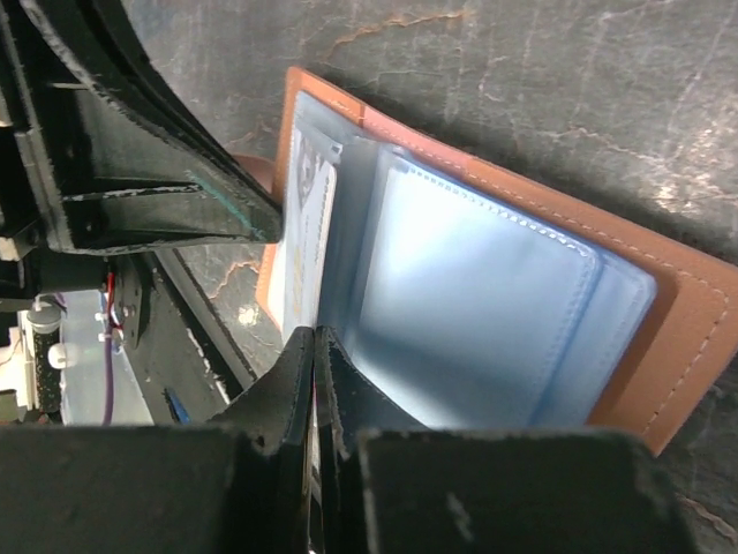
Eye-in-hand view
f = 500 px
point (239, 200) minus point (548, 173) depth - 7 cm
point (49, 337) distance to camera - 75 cm
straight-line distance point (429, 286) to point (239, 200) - 9 cm
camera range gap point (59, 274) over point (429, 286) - 25 cm
